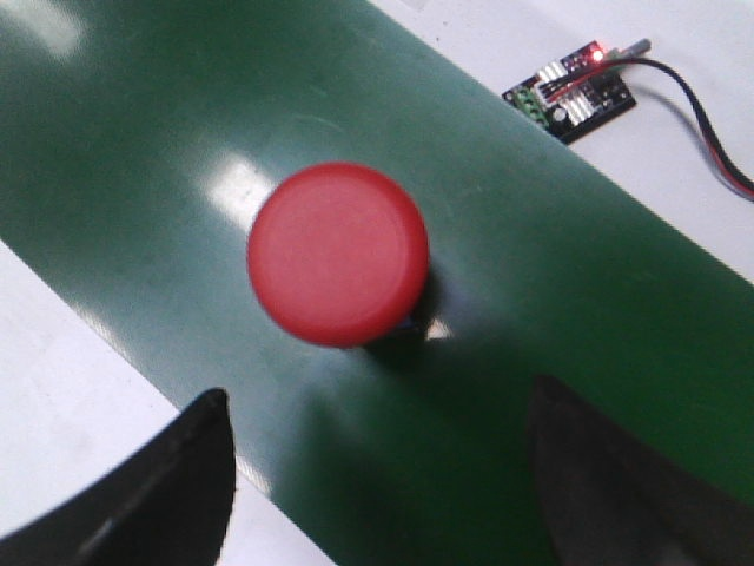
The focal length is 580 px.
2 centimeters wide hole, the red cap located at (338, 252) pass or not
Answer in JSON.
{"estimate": false}

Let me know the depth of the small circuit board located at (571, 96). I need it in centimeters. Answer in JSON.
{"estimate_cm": 25.3}

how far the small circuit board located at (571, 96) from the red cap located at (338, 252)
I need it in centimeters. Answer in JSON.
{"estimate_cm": 17.9}

